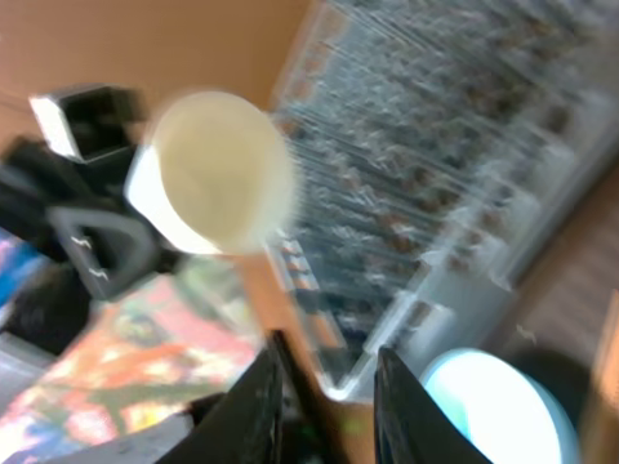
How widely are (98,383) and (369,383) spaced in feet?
3.001

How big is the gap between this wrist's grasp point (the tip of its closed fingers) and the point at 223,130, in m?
0.136

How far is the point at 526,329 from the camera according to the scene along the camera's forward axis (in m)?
0.334

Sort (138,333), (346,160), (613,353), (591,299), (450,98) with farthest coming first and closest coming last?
(138,333) > (346,160) > (450,98) > (591,299) > (613,353)

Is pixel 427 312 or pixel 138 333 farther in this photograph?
pixel 138 333

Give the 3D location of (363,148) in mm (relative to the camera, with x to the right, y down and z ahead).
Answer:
(76, -117, 585)

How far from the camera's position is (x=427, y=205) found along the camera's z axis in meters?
0.453

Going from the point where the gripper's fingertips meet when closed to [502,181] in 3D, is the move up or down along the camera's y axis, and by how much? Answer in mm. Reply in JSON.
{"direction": "up", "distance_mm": 70}

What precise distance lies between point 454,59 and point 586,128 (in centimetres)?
22.8

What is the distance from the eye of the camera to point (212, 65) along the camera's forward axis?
0.797 metres

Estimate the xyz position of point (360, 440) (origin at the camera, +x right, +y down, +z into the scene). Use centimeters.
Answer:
(5.8, 23.6, 47.3)

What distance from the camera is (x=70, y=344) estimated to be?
34.3 centimetres

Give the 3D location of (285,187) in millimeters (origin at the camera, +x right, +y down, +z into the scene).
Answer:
(-12, -22, 209)

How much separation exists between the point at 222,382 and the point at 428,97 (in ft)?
3.039

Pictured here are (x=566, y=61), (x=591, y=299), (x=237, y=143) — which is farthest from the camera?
(x=566, y=61)

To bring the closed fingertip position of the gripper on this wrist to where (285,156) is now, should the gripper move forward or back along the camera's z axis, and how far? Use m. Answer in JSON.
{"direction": "forward", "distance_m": 0.116}

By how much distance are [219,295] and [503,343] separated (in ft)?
2.576

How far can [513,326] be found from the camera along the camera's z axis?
13.52 inches

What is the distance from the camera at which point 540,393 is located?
291mm

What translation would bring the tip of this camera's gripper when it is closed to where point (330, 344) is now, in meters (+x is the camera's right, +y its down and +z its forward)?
(0.020, 0.085, 0.347)

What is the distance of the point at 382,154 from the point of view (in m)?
0.548

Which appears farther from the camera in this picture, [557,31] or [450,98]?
[450,98]

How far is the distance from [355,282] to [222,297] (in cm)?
59.2

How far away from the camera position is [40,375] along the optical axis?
0.340 meters

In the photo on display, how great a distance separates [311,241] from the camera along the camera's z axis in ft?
1.981

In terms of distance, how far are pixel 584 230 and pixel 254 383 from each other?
1.057ft
